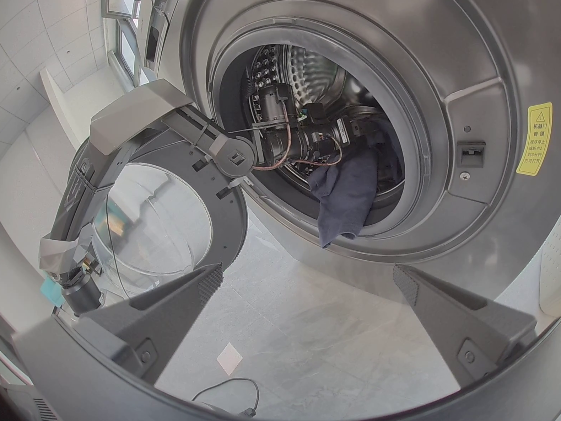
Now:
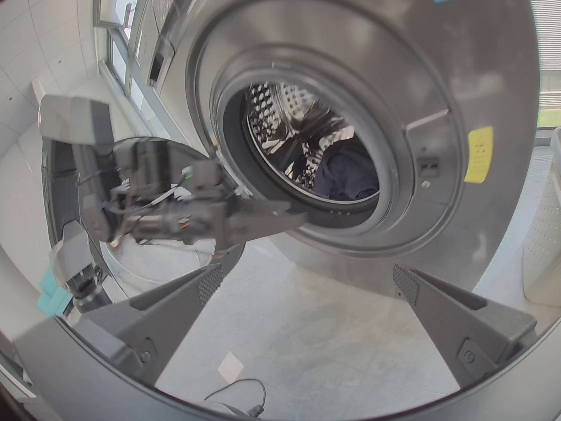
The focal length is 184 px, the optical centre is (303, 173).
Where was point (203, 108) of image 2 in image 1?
[202, 85]
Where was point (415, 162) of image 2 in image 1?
[454, 146]
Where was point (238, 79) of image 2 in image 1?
[239, 42]
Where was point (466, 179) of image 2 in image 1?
[518, 169]
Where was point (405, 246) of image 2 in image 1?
[426, 250]
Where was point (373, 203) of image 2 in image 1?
[394, 198]
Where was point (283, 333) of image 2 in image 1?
[282, 333]
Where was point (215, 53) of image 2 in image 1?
[214, 17]
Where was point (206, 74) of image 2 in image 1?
[205, 44]
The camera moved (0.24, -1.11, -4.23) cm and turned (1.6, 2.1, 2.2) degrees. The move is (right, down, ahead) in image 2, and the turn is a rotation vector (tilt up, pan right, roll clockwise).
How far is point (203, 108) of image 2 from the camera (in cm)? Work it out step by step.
Match in image 1: (202, 85)
Lens distortion: too large to triangulate
Depth by eye ≈ 30.0 cm
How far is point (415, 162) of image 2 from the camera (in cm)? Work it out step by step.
Match in image 1: (454, 146)
Lens distortion: too large to triangulate
Depth by eye ≈ 16.8 cm
